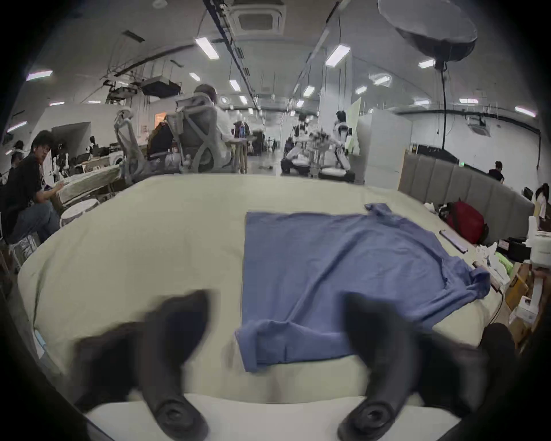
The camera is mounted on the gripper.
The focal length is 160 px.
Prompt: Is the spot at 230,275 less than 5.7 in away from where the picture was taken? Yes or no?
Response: No.

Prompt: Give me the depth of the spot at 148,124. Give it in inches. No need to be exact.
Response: Approx. 186 in.

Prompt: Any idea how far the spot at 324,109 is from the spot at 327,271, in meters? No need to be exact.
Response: Approx. 6.37 m.

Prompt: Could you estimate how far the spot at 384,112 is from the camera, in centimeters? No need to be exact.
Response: Approx. 226 cm.

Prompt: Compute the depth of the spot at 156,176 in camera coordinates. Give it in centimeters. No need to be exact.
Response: Approx. 96 cm.

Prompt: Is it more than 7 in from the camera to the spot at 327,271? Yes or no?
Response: Yes.

